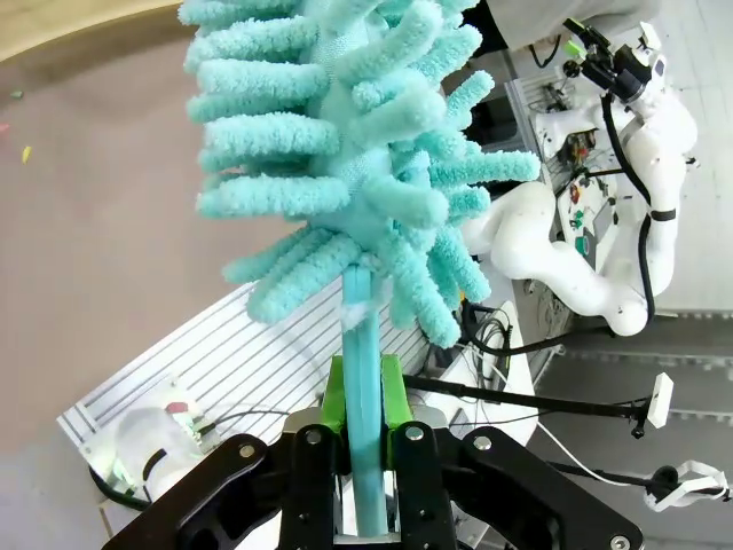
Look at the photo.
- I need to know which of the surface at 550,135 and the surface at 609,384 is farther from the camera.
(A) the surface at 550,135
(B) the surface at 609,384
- B
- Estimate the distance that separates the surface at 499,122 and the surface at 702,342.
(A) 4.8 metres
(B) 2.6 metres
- B
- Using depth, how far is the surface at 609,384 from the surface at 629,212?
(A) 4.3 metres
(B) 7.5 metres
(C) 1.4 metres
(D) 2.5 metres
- C
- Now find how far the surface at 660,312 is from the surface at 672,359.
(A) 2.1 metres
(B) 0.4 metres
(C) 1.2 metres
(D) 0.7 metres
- D
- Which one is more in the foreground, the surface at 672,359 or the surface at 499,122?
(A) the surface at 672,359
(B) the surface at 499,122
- B
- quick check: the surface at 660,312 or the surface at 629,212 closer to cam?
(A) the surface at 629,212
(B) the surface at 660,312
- A
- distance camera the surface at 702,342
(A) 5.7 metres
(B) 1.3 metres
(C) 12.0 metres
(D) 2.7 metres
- D
